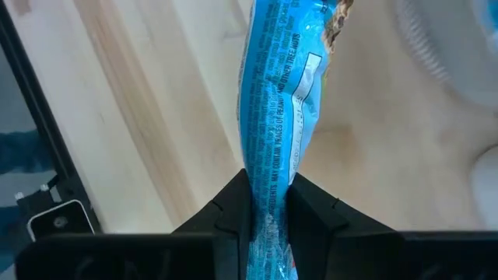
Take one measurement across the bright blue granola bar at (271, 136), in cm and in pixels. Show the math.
Physical size ≈ 2.4 cm
Edges: (240, 132), (308, 142)
Size in the image = √((308 − 240)² + (142 − 132)²) = 69 px
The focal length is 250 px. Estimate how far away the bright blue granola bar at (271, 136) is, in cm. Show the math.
Depth = focal length × physical size / size in the image = 250 × 2.4 / 69 = 8.7 cm
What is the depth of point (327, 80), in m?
0.18
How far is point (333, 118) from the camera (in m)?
0.18
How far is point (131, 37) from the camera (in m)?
0.20
